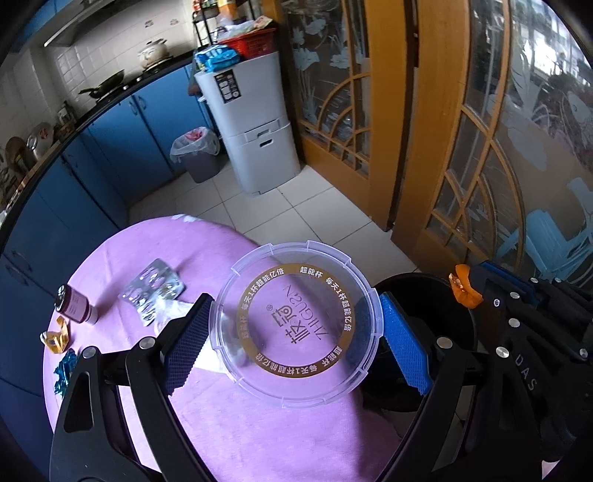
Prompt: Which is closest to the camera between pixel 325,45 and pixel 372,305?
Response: Pixel 372,305.

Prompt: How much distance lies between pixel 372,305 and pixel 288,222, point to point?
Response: 96.7 centimeters.

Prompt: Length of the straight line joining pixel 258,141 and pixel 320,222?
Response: 47.9 centimeters.

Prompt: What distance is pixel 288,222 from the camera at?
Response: 106.5 centimeters.

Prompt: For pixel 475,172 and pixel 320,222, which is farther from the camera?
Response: Pixel 320,222.

